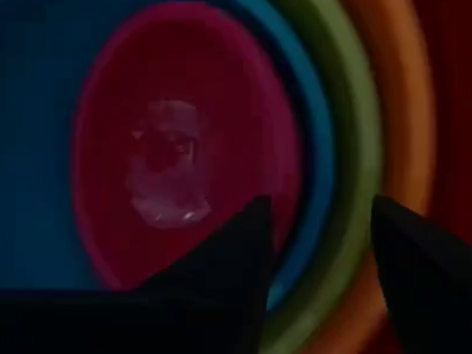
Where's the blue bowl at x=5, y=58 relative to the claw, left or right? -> left
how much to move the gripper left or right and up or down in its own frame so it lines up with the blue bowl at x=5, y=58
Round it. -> 12 cm left, 3 cm up
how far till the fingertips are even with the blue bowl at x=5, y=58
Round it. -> 6 cm
